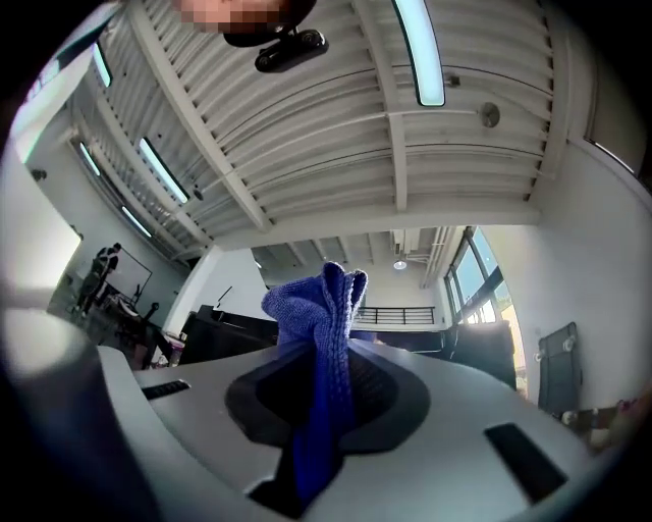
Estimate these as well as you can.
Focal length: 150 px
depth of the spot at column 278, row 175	1.7 m.
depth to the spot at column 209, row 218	2.4 m.
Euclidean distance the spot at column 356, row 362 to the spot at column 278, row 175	2.0 m.
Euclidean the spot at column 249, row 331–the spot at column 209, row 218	3.3 m.
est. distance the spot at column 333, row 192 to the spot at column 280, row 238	1.0 m.
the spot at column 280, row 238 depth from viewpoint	2.2 m.
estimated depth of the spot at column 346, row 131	1.2 m.
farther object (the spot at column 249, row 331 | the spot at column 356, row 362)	The spot at column 249, row 331.
